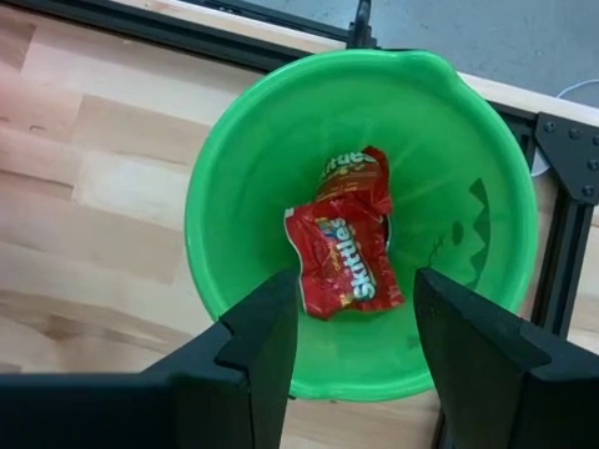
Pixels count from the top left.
Comparing the green bucket at (x=217, y=162) and the point at (x=353, y=412), the more distant object is the point at (x=353, y=412).
The estimated depth of the point at (x=502, y=374) from the camera is 6 centimetres.
Of the point at (x=587, y=294) and the point at (x=441, y=176), the camera is closer to the point at (x=441, y=176).
The point at (x=379, y=329) and the green bucket at (x=217, y=162) are 14 centimetres apart.
The point at (x=441, y=176) and the point at (x=353, y=412) are 19 centimetres apart.
Looking through the camera, the point at (x=302, y=333) is about 23 centimetres away.
The depth of the point at (x=379, y=329) is 25 centimetres.
